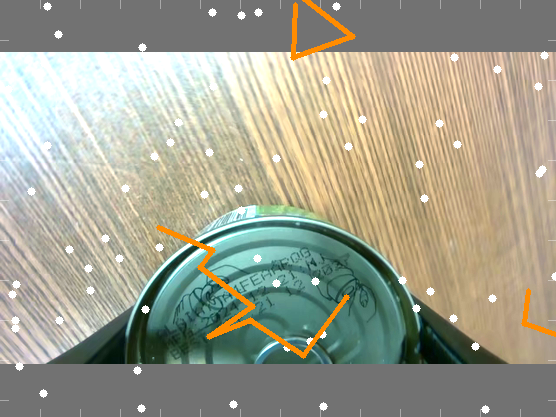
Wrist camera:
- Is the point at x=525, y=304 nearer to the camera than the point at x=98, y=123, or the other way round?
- The point at x=98, y=123.
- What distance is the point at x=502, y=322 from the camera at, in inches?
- 5.9 inches.
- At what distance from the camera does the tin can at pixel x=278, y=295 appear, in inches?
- 2.9 inches.
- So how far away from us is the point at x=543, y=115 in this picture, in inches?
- 5.1 inches.
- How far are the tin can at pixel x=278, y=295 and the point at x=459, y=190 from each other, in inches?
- 3.9 inches.
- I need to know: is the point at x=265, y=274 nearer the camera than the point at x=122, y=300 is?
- Yes.
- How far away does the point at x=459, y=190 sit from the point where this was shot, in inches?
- 4.9 inches.
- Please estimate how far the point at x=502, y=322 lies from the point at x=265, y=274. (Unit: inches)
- 5.9 inches.
